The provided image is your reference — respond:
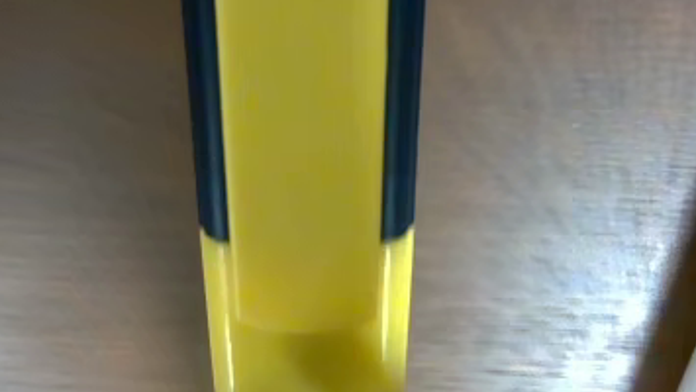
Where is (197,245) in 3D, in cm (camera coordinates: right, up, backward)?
(-2.6, -0.9, -11.0)

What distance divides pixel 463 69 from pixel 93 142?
0.197 feet

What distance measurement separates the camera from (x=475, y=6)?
0.091 m

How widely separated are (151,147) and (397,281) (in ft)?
0.178

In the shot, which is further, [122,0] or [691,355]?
[691,355]

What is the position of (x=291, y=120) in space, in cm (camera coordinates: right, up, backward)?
(-0.5, 0.7, -5.9)

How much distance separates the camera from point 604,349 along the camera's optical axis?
11.5 cm

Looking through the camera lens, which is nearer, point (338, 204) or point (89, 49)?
point (338, 204)

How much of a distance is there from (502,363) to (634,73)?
0.056 m

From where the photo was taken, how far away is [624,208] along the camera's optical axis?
103mm

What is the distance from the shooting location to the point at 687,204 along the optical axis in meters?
0.102

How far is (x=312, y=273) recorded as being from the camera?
0.213 ft

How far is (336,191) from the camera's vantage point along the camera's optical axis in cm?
6.2

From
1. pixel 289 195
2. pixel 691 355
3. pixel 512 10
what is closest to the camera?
pixel 289 195

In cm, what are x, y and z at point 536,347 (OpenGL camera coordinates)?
(3.4, -2.7, -11.6)

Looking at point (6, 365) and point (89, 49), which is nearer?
point (89, 49)

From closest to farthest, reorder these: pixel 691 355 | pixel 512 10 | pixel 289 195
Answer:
1. pixel 289 195
2. pixel 512 10
3. pixel 691 355

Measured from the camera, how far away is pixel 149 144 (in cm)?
10.2

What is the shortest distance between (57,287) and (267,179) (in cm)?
7.4

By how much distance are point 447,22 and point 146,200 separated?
57 mm

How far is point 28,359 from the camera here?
0.406 feet

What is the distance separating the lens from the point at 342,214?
0.206 ft
